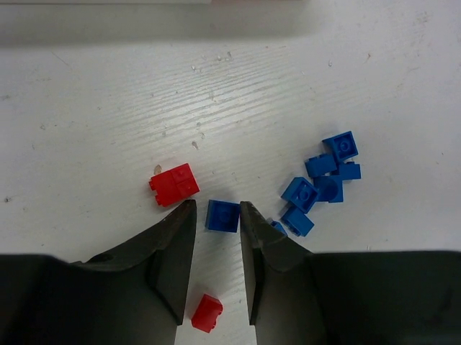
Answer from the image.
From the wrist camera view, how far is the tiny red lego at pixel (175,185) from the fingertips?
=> Roughly 28 mm.
